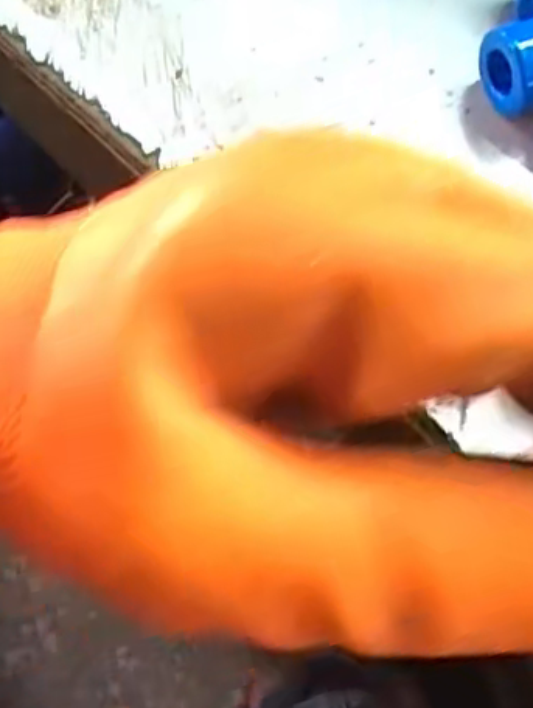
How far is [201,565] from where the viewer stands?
0.451 ft

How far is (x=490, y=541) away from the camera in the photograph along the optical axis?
0.132 meters

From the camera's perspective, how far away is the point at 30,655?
3.061 feet

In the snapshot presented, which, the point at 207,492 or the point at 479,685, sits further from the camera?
the point at 479,685

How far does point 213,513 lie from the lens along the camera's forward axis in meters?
0.137

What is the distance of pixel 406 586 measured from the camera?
0.442ft

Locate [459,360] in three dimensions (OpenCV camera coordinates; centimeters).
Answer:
(2.6, 0.1, 13.0)

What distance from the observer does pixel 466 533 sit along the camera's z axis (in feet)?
0.436

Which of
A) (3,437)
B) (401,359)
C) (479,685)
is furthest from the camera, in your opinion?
(479,685)

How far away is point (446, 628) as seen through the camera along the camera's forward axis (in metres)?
0.137

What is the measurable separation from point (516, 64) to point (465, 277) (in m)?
0.171

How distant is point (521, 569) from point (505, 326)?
33 millimetres

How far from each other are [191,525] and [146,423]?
0.016 metres

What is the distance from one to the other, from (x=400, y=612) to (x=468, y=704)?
767mm

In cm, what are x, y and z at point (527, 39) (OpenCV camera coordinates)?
(7.9, -9.5, 27.5)

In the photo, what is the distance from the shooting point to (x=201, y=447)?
14.0 cm

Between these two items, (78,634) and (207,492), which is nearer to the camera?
(207,492)

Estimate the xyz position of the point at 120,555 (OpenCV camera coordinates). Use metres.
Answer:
(-0.022, 0.030, 0.143)

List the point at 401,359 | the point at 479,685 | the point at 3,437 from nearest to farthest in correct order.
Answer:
1. the point at 401,359
2. the point at 3,437
3. the point at 479,685

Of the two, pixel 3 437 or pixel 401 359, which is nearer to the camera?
pixel 401 359

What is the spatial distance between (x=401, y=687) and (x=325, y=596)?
774mm

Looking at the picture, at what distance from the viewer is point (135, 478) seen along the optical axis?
0.138 meters
